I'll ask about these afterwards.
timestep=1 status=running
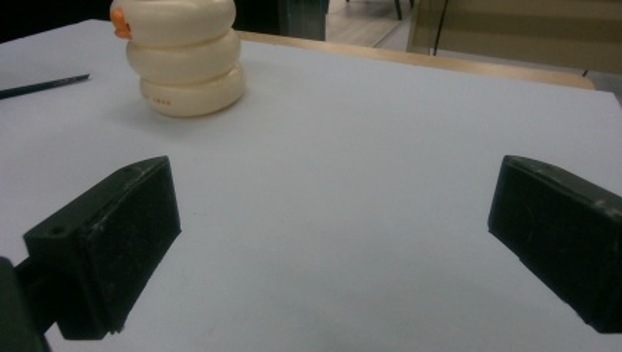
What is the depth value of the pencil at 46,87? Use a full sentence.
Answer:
The pencil at 46,87 has a depth from the camera of 365 millimeters.
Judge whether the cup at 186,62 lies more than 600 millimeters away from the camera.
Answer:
no
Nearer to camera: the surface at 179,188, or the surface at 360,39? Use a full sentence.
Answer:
Between the surface at 179,188 and the surface at 360,39, the one closer to the camera is the surface at 179,188.
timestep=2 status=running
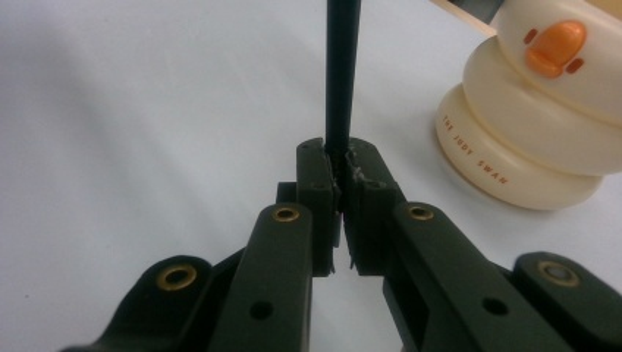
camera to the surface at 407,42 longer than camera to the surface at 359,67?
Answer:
yes
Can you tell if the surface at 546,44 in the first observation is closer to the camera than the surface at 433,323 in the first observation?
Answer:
no
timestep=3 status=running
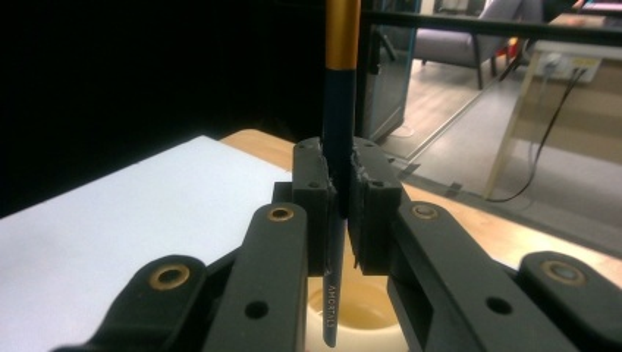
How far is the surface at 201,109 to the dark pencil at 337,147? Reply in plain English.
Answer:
Straight-line distance, the surface at 201,109 to the dark pencil at 337,147: 997 millimeters.
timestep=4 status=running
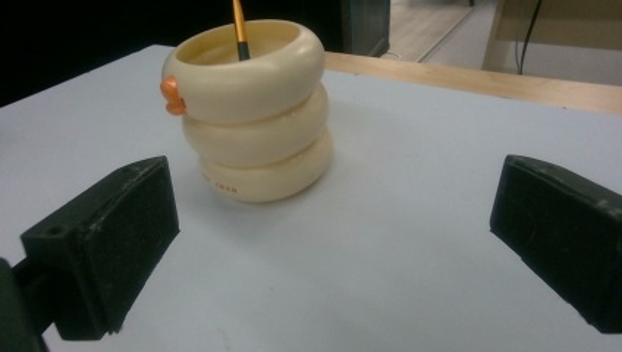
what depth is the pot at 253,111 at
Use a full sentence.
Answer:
From the look of it, the pot at 253,111 is 176 millimeters from the camera.
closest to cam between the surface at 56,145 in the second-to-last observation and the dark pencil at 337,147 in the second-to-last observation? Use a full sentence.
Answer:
Looking at the surface at 56,145 in the second-to-last observation and the dark pencil at 337,147 in the second-to-last observation, the camera sits closer to the dark pencil at 337,147 in the second-to-last observation.
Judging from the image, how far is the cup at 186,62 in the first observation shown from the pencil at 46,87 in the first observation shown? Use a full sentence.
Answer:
In the real scene, the cup at 186,62 in the first observation shown and the pencil at 46,87 in the first observation shown are separated by 223 millimeters, point to point.
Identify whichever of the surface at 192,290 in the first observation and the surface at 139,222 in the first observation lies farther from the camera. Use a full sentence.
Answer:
Comparing the surface at 192,290 in the first observation with the surface at 139,222 in the first observation, the object at greater depth is the surface at 192,290 in the first observation.
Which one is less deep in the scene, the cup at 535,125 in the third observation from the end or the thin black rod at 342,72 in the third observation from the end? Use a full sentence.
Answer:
Of the cup at 535,125 in the third observation from the end and the thin black rod at 342,72 in the third observation from the end, the lower depth value goes to the thin black rod.
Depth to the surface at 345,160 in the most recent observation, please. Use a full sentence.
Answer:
The camera's distance to the surface at 345,160 in the most recent observation comes out to 254 millimeters.
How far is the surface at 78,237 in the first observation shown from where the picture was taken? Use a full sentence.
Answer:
The range from the camera to the surface at 78,237 in the first observation shown is 55 millimeters.
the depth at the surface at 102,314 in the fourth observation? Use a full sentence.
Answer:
The surface at 102,314 in the fourth observation sits 62 millimeters from the camera.
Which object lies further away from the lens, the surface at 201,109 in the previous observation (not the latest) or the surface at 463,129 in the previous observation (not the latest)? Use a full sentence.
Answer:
When the surface at 201,109 in the previous observation (not the latest) and the surface at 463,129 in the previous observation (not the latest) are compared by camera distance, the farther is the surface at 463,129 in the previous observation (not the latest).
